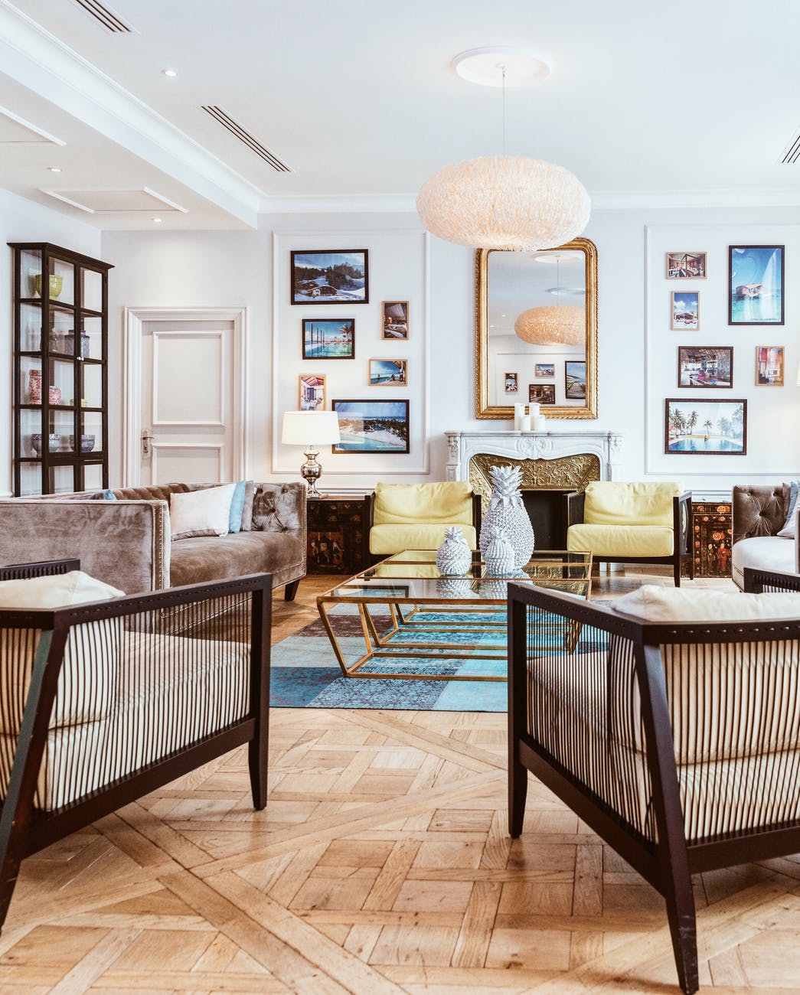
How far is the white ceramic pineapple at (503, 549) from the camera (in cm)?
459.0
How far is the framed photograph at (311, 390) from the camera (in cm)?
790.6
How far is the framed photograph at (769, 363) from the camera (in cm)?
749.6
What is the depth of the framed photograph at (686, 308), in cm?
757.0
